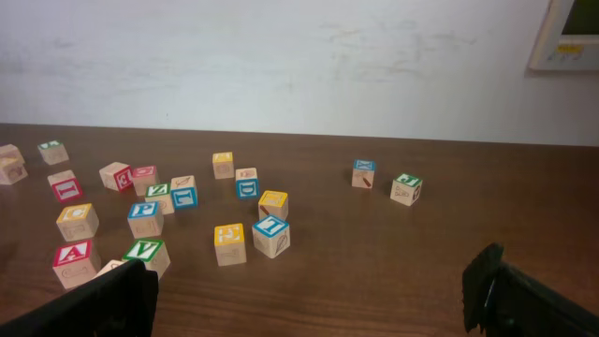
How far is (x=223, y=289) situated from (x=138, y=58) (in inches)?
20.81

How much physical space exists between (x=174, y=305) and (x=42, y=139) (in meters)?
0.580

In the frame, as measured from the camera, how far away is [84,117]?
2.292ft

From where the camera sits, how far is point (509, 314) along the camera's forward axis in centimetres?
7.5

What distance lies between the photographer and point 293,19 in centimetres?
55.1

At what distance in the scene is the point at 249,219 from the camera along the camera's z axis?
1.329 feet

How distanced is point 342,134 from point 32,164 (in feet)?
1.925

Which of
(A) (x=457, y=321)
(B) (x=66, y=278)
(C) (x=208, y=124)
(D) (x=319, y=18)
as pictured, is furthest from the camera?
(C) (x=208, y=124)

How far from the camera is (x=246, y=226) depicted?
0.391 meters

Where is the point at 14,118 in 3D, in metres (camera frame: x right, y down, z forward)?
(-0.677, -0.117, 0.722)

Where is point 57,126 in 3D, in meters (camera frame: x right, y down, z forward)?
(-0.559, -0.095, 0.702)

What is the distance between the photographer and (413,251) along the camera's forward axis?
0.352m

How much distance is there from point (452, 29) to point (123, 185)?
0.608m

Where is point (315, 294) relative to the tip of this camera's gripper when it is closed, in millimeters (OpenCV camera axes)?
(19, 91, 205)

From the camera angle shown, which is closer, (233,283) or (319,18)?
(233,283)

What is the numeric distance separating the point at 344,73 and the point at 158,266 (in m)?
0.461

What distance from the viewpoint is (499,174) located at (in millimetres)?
509

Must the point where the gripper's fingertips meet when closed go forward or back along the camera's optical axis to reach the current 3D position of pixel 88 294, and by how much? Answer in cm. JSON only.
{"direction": "back", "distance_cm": 2.8}

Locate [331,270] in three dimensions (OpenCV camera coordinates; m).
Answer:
(0.038, 0.111, 0.328)

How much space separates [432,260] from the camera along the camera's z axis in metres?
0.339

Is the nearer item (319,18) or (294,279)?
(294,279)

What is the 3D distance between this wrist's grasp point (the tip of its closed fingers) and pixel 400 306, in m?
0.238

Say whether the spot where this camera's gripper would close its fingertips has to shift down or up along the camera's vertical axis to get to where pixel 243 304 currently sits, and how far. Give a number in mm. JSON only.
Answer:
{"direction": "down", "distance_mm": 97}

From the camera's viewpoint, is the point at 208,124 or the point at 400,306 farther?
the point at 208,124

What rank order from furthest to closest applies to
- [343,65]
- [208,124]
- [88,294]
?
[208,124] > [343,65] > [88,294]

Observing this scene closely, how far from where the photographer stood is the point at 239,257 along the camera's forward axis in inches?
13.04

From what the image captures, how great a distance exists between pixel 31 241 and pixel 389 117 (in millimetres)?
606
